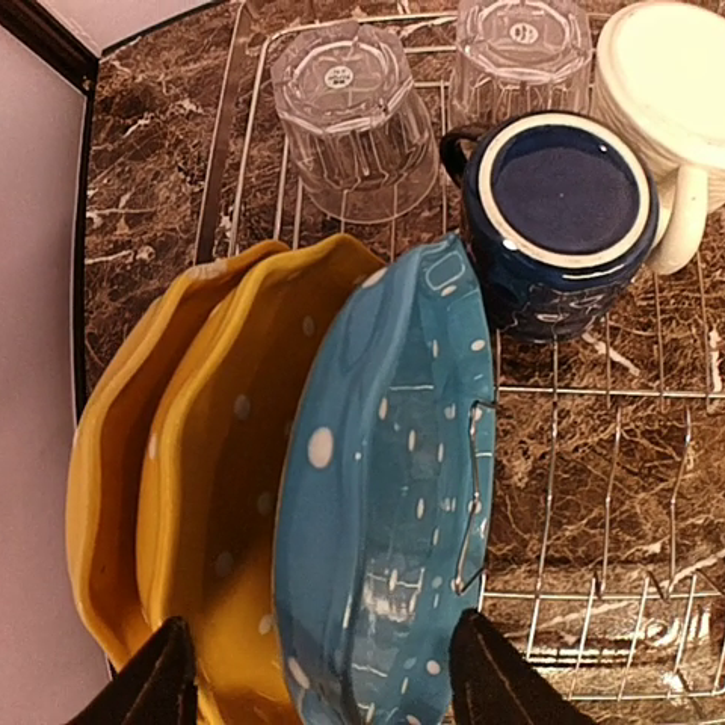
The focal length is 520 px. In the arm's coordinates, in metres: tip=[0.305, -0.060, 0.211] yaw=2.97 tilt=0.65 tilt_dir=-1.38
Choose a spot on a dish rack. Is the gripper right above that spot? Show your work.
Dish rack: at (627, 514)
Going straight down, the gripper lands at: (331, 630)
Gap right in the picture ≈ 0.125 m
Gap up in the picture ≈ -0.005 m, after correcting for the viewing angle (in raw pixels, the point is above the landing spot)
Picture right, in the arm's axes = (cos(yaw), sin(yaw)) = (cos(2.97), sin(2.97)) = (-0.985, 0.171)
Picture up, in the arm's axes = (-sin(yaw), cos(yaw)) = (-0.171, -0.985)
Move = gap right * picture right + gap up * picture up = 0.125 * (-0.985, 0.171) + (-0.005) * (-0.171, -0.985) = (-0.122, 0.026) m
Target = tip + move = (0.305, -0.060) + (-0.122, 0.026) = (0.183, -0.034) m
Length of the move = sqrt((-0.122)^2 + 0.026^2) = 0.125 m
Lined up (within 0.02 m)? 0.125 >= 0.02, so no
